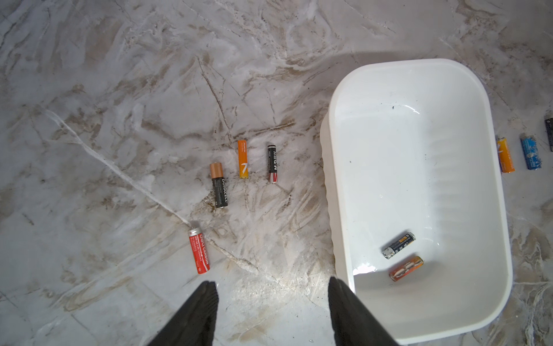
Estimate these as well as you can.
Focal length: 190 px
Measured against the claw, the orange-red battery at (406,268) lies right.
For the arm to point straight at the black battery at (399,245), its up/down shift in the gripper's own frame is 8.7 centimeters down.
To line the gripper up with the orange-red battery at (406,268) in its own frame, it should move 16.3 centimeters right and 11.0 centimeters down.
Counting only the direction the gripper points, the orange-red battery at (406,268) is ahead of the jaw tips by 10.4 centimeters.
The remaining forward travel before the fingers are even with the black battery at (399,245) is 11.7 centimeters.
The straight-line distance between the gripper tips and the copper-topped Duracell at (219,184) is 14.8 centimeters.
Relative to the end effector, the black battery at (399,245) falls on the right.
